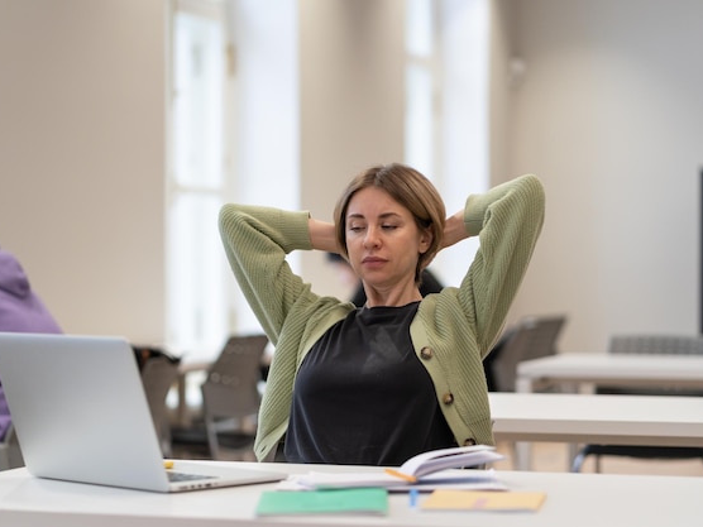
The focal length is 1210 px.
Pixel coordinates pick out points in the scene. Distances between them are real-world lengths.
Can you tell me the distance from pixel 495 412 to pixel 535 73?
24.9ft

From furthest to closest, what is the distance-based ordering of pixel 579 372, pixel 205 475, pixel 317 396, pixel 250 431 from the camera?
pixel 250 431, pixel 579 372, pixel 317 396, pixel 205 475

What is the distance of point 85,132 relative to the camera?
17.7ft

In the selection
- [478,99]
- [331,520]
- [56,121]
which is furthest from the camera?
[478,99]

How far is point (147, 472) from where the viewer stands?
1.78 meters

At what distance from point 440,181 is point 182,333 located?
3548 millimetres

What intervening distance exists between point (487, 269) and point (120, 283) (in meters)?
3.48

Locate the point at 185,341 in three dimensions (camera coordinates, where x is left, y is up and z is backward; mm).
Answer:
(926, -437, -6778)

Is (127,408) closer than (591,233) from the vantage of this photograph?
Yes

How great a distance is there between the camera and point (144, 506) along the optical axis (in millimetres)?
1699

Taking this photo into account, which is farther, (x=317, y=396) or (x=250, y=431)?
(x=250, y=431)

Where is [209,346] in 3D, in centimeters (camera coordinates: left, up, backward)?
(80, -47, -684)

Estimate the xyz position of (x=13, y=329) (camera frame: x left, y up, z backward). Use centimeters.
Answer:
(94, -18, -340)

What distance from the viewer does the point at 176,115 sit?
21.7ft

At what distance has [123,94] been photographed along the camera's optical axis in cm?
564

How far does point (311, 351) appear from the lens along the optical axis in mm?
2478

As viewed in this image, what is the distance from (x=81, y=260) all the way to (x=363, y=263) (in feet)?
10.4

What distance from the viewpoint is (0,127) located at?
4885 millimetres

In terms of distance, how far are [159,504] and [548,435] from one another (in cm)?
141

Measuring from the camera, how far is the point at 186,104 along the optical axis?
6.75 meters

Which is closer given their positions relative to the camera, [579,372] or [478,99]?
[579,372]

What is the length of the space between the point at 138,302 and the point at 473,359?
142 inches

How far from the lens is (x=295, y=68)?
22.7 feet
